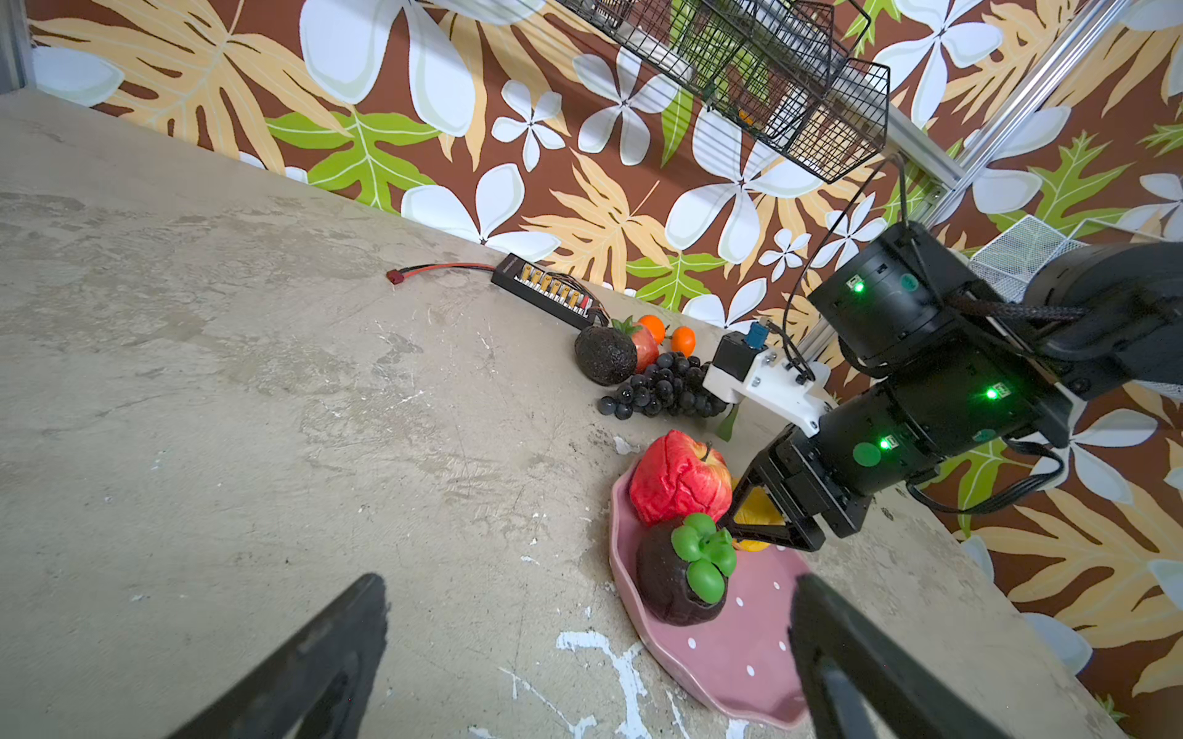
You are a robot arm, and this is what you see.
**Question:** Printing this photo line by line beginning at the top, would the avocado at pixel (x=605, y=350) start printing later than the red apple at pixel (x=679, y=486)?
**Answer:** no

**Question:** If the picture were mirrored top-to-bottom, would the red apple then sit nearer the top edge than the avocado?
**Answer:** yes

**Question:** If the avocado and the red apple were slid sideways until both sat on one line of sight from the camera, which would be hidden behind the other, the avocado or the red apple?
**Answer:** the avocado

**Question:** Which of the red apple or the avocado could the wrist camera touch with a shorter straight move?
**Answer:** the red apple

